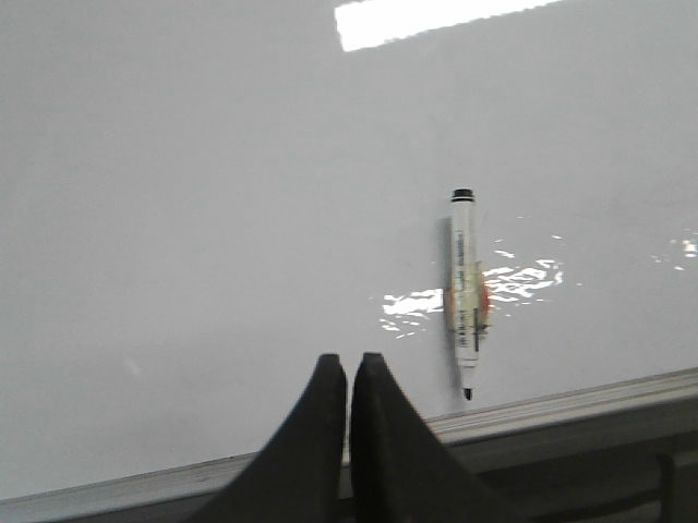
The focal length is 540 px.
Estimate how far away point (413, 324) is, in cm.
36.7
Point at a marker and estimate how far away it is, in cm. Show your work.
Location: (464, 266)
Edges: (466, 189), (466, 399)
Span in pixels = 399 − 189 = 210 px
True span ≈ 13.6 cm
Distance = focal length × true span ÷ span in pixels = 540 × 13.6 ÷ 210 = 35.0 cm
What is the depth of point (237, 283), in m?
0.371
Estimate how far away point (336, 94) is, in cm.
39.1
